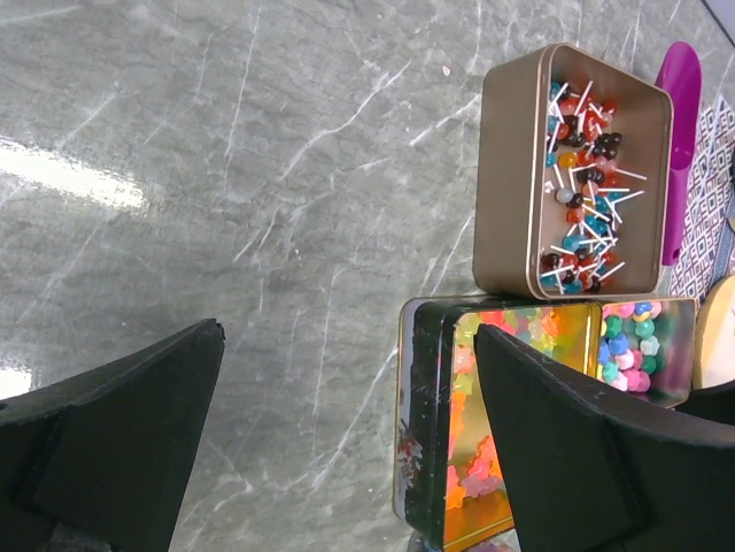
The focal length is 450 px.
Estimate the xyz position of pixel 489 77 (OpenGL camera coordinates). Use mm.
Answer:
(97, 157, -349)

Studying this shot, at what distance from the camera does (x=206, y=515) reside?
0.860 ft

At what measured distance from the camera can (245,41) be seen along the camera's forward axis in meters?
0.25

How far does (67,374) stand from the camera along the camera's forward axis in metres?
0.22

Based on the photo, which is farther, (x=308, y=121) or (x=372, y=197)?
(x=372, y=197)

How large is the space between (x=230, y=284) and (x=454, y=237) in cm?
17.6

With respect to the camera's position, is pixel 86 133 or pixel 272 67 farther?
pixel 272 67

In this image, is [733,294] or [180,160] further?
[733,294]

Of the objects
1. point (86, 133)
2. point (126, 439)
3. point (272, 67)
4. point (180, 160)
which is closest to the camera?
point (126, 439)

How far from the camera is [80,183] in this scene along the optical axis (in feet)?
0.71

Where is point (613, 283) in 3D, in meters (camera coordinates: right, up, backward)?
(0.244, -0.005, -0.440)

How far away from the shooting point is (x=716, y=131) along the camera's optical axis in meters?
0.58

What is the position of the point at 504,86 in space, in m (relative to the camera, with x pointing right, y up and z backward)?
(0.105, 0.144, -0.337)

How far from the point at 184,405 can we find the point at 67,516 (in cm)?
4.5

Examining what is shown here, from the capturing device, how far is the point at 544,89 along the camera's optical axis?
309 mm

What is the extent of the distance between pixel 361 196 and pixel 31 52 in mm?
185

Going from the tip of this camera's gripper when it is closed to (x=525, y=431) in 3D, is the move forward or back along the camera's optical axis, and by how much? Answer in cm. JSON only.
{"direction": "back", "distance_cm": 4.6}

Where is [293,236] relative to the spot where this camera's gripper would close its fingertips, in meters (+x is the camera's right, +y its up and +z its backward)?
(-0.039, 0.044, -0.129)

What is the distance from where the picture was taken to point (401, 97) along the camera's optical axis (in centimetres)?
31.3

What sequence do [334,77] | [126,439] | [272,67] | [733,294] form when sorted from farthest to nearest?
[733,294] > [334,77] > [272,67] > [126,439]

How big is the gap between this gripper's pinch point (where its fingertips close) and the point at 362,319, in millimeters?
161

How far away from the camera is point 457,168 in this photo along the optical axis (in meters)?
0.35

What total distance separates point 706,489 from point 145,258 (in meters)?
0.24

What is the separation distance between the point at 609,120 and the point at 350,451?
381mm

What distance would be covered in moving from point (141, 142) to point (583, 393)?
23.2 centimetres

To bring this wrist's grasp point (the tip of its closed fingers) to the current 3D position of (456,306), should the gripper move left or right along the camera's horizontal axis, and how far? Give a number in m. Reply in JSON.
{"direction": "right", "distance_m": 0.066}

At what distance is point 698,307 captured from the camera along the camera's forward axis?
1.958 ft
